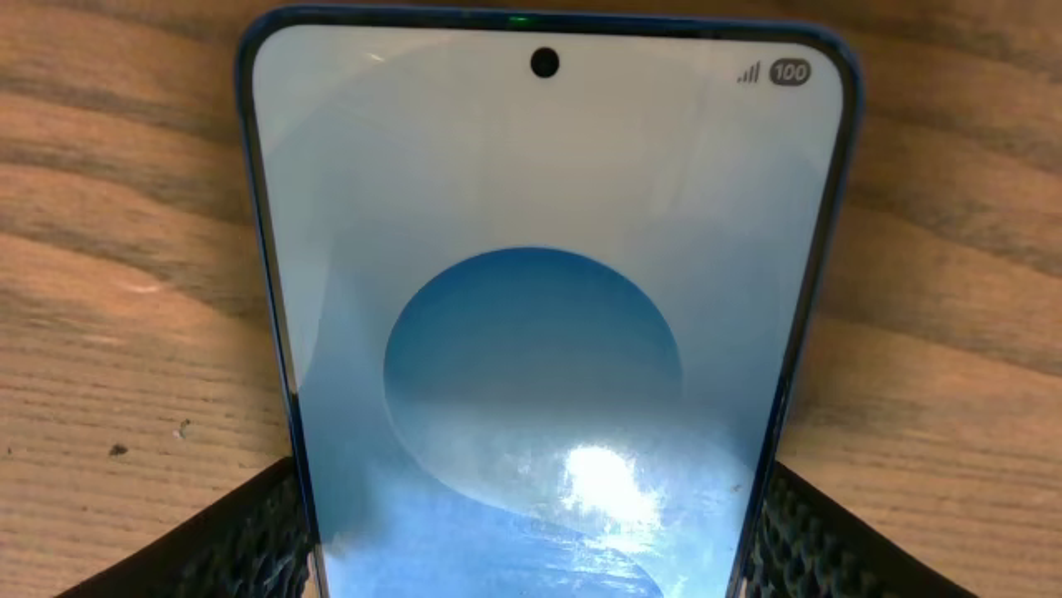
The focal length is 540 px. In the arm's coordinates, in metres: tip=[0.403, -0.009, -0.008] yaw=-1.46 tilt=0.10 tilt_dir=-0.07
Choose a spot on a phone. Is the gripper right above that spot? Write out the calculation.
Phone: pixel (548, 180)
Spot straight below the gripper: (529, 490)
Error right in the image ≈ 0.002 m
Error up in the image ≈ 0.055 m
Image right, in the arm's axes = (cos(yaw), sin(yaw)) = (cos(-1.46), sin(-1.46)) = (0.111, -0.994)
Image up, in the arm's axes = (-sin(yaw), cos(yaw)) = (0.994, 0.111)
Move = error right * image right + error up * image up = 0.002 * (0.111, -0.994) + 0.055 * (0.994, 0.111) = (0.055, 0.004) m
New position = tip + move = (0.403, -0.009) + (0.055, 0.004) = (0.458, -0.005) m
Distance to move = sqrt(0.055^2 + 0.004^2) = 0.055 m
Lined up (within 0.02 m)? 0.055 >= 0.02, so no
